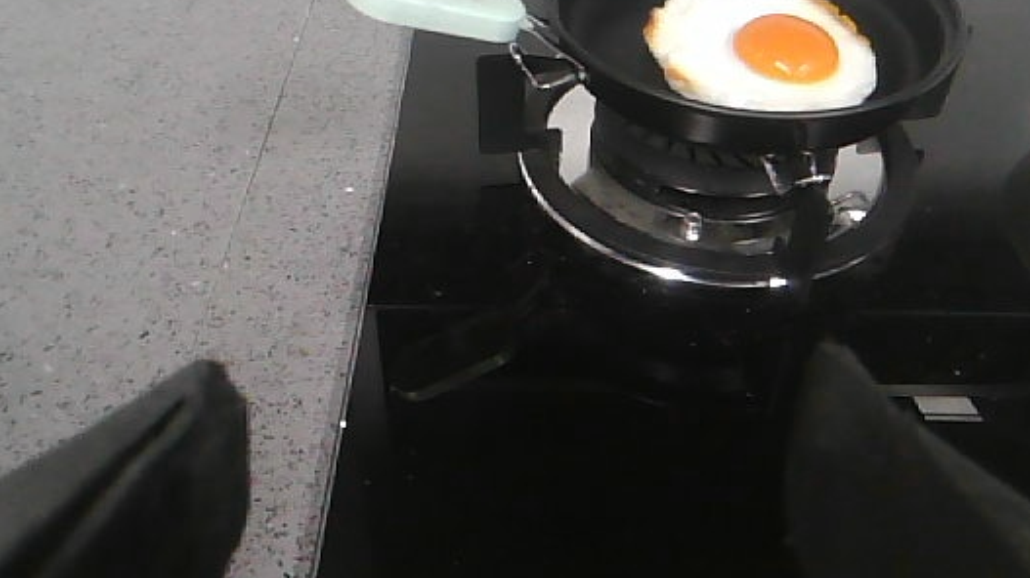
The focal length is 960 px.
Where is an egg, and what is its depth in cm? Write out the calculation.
Position in the image: (763, 43)
Opposite edges: (643, 32), (871, 51)
Apparent size = sqrt((871 - 643)**2 + (51 - 32)**2) = 229 px
Actual size ~ 9.1 cm
Distance = focal length * actual size / apparent size = 960 * 9.1 / 229 = 38.1 cm
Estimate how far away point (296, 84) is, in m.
0.489
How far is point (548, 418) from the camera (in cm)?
33.3
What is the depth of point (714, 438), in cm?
32.9
